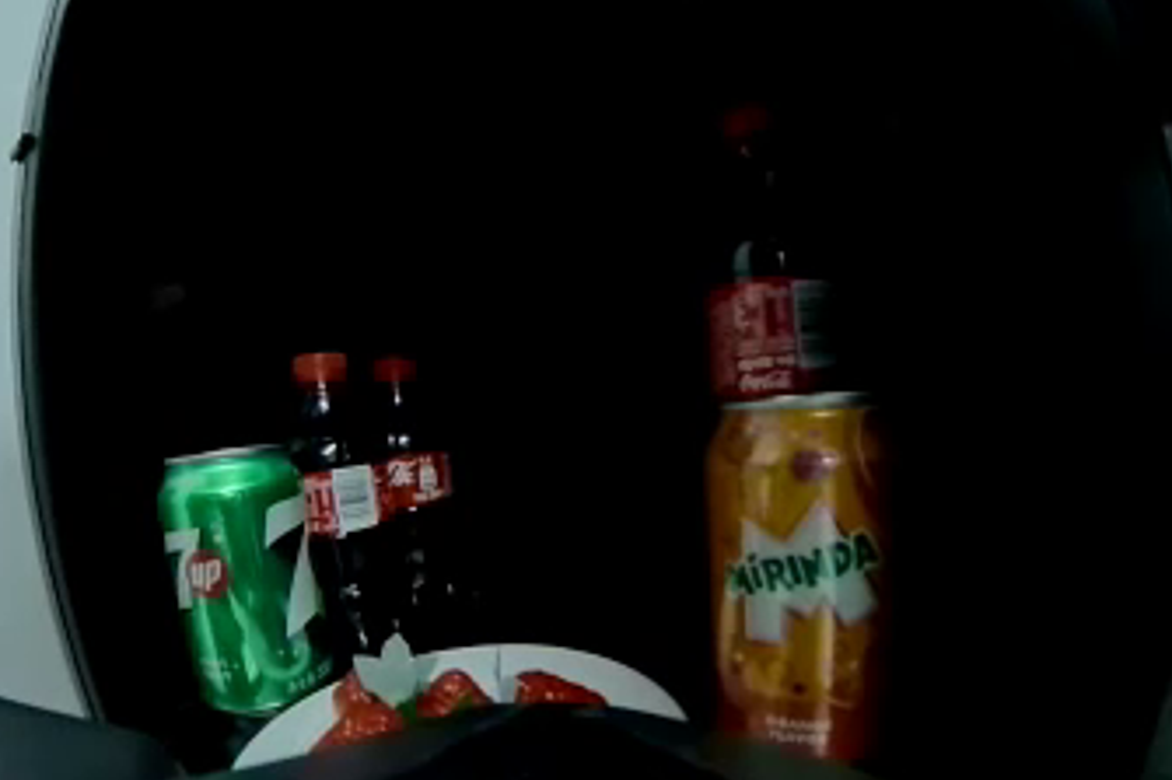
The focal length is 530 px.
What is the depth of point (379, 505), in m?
0.27
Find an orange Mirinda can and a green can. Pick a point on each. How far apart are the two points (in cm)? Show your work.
Orange Mirinda can: pixel (792, 473), depth ≈ 13.5 cm
Green can: pixel (232, 512), depth ≈ 18.9 cm
Difference across the image ≈ 19.3 cm
Depth difference = 18.9 − 13.5 = 5.4 cm
Distance = √(difference across the image² + depth difference²) = √(19.3² + 5.4²) = 20.0 cm
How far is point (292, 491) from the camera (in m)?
0.21
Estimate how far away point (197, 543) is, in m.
0.18
